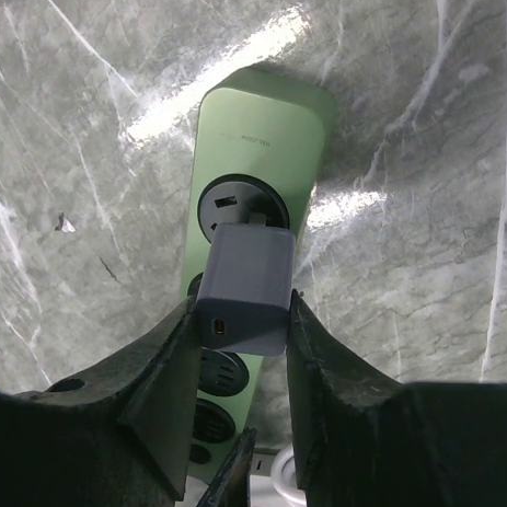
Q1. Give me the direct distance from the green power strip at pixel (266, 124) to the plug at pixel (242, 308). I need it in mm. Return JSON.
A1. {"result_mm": 63}

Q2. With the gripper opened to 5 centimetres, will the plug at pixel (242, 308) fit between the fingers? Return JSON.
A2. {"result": true}

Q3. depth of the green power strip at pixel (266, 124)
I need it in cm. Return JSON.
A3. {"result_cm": 14.6}

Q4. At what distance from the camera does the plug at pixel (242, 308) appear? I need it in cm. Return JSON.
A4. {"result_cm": 12.8}

